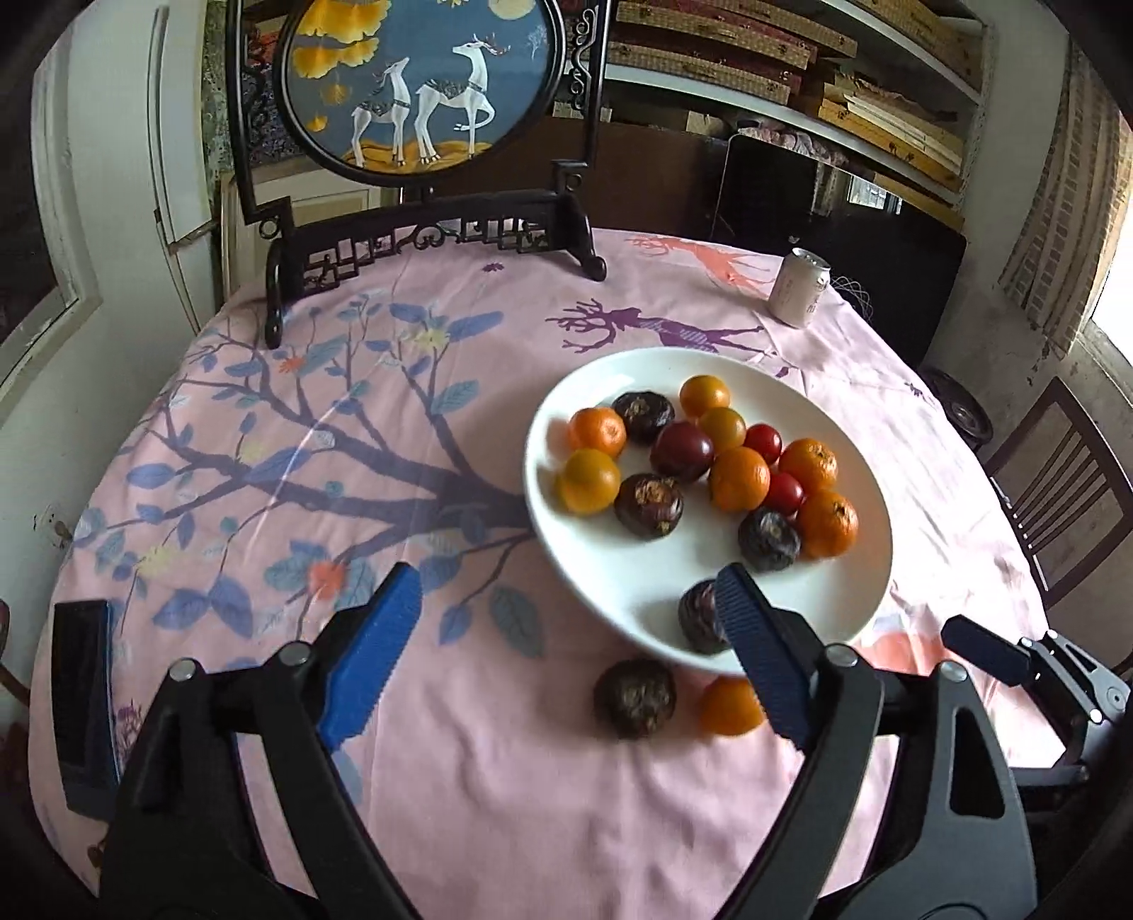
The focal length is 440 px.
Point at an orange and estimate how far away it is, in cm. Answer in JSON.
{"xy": [737, 477], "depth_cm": 24.6}
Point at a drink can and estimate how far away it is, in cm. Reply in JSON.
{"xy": [804, 276], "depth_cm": 43.1}
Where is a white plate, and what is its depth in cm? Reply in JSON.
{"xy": [627, 579], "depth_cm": 22.7}
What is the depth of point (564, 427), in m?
0.280
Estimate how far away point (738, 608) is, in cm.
10.2
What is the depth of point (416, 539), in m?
0.239
